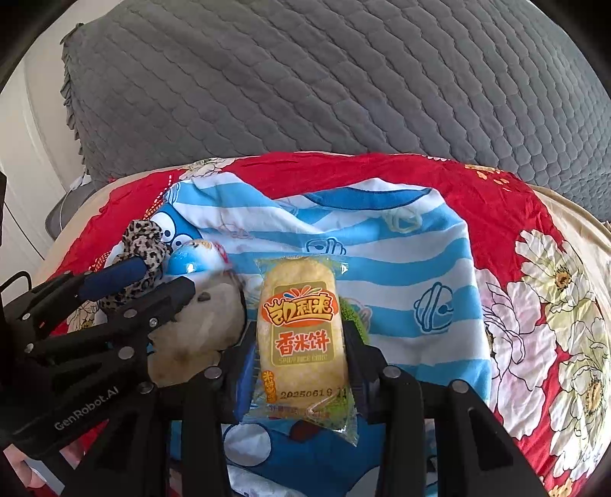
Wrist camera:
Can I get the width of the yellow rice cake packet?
3.7 cm
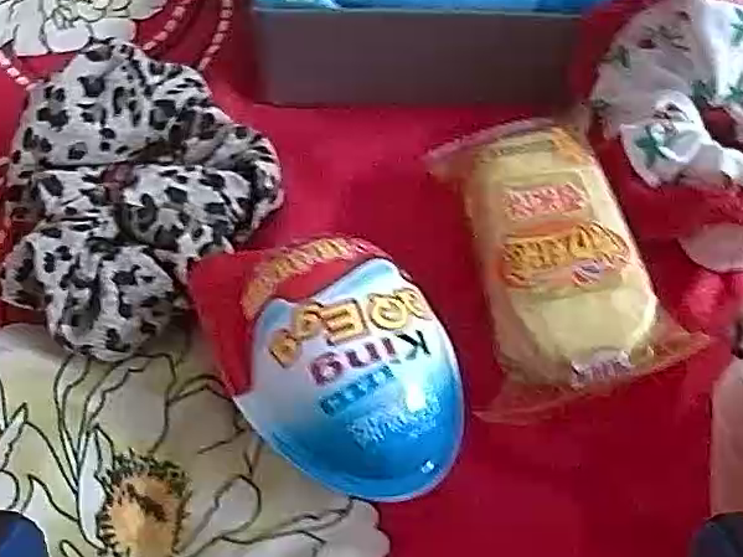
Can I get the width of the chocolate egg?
4.8 cm
